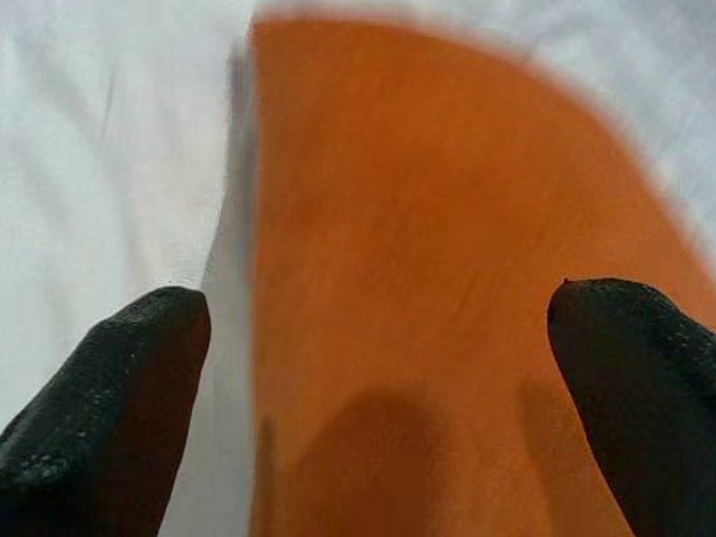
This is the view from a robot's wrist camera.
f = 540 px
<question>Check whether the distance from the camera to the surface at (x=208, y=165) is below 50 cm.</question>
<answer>Yes.</answer>
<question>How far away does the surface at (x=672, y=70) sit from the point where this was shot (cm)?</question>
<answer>55.2 cm.</answer>
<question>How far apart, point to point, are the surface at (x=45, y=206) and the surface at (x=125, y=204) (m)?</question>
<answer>0.031 m.</answer>
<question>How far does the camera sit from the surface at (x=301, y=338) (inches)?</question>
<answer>6.3 in.</answer>
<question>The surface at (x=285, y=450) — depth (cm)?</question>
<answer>14.6 cm.</answer>
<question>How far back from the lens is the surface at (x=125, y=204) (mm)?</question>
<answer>229 mm.</answer>
